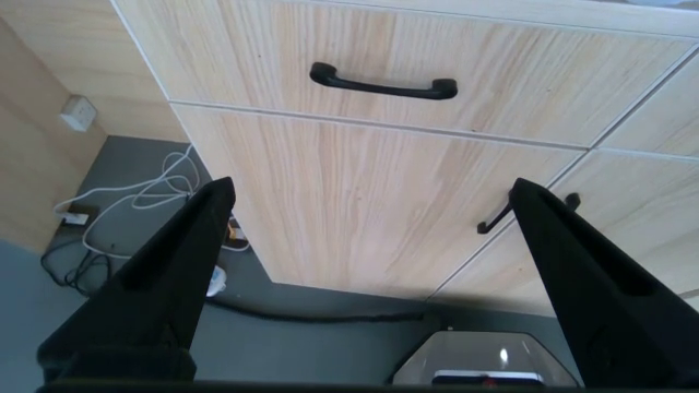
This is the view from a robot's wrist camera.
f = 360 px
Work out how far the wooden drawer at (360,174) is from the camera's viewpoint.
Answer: about 0.466 m
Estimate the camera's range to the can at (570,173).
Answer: not in this picture
